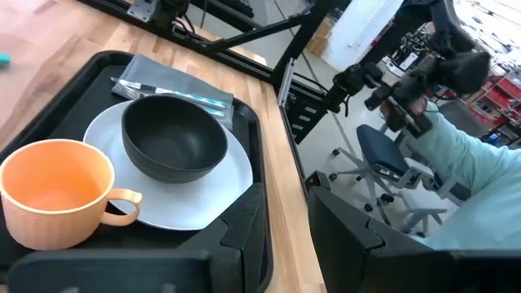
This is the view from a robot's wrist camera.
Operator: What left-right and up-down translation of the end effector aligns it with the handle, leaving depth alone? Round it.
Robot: 18 cm to the left and 13 cm down, then it's aligned.
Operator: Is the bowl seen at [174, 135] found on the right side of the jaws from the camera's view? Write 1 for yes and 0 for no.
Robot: 0
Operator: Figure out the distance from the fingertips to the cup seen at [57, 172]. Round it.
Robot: 30 cm from the fingertips.
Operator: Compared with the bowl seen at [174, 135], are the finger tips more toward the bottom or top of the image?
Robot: The finger tips are closer to the bottom edge than the bowl seen at [174, 135].
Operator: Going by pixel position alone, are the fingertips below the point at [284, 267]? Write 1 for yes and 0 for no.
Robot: 0.
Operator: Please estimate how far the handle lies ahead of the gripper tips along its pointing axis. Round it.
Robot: Approximately 16 cm.
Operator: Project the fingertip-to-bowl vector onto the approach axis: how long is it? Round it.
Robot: Still 33 cm.
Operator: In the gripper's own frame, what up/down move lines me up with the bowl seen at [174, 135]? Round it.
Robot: The up/down move of the end effector in its own frame that lines it up with the bowl seen at [174, 135] is 7 cm down.
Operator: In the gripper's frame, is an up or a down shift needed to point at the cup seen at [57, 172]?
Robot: In gripper coordinates, pointing straight at the cup seen at [57, 172] requires the gripper to move down.
